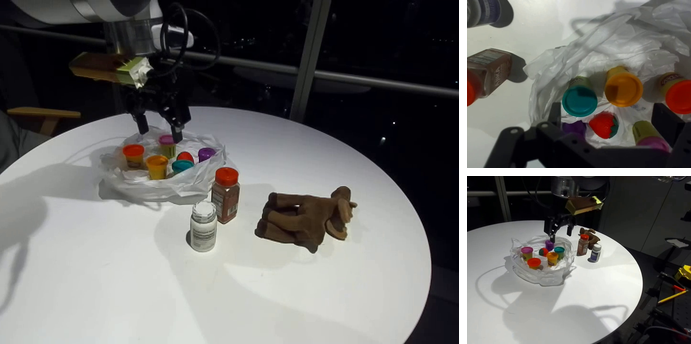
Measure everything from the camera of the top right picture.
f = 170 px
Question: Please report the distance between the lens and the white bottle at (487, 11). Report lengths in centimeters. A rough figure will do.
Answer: It's about 21 centimeters away.

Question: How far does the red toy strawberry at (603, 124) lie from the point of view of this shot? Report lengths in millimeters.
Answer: 278 millimeters, roughly.

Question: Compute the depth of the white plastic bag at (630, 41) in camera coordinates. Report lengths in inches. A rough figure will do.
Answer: The white plastic bag at (630, 41) sits about 10 inches away.

